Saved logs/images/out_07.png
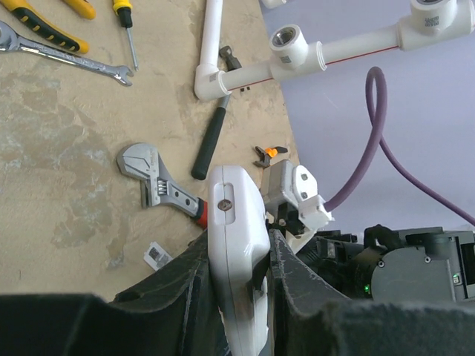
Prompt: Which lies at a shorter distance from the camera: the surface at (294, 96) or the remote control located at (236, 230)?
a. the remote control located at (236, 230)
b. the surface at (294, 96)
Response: a.

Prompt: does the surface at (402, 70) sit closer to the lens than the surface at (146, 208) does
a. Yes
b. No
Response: b.

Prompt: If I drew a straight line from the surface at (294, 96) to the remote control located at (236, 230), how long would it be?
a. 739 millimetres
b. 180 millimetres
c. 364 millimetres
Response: a.

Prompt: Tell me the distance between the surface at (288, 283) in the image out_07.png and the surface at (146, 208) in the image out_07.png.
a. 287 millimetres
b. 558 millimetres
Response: a.

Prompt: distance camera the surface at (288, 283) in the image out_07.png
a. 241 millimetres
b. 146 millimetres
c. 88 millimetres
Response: c.

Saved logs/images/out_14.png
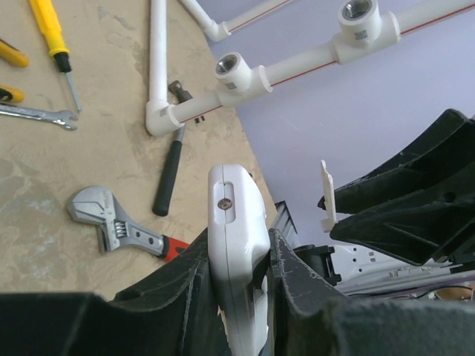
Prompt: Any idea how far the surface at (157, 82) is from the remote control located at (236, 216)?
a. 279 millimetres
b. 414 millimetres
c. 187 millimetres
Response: b.

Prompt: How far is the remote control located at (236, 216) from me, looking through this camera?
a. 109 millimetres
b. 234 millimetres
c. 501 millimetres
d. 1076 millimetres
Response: a.

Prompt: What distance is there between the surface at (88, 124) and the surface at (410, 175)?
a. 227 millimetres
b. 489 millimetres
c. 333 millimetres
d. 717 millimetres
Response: c.

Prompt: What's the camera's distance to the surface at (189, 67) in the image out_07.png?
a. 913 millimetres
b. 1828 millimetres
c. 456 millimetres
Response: c.

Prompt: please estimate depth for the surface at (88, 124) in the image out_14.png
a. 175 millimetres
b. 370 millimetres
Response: b.

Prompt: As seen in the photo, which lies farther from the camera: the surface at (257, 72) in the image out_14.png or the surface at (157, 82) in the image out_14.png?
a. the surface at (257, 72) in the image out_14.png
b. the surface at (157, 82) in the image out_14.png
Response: b.

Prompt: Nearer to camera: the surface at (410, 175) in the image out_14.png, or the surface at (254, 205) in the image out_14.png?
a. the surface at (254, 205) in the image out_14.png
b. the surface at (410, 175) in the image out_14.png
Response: a.

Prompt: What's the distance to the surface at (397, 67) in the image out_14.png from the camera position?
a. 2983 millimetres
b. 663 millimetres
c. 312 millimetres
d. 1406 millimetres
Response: b.

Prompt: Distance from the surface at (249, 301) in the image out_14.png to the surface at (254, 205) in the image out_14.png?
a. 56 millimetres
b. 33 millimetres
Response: b.

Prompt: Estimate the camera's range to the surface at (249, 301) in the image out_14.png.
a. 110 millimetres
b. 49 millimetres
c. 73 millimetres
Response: a.

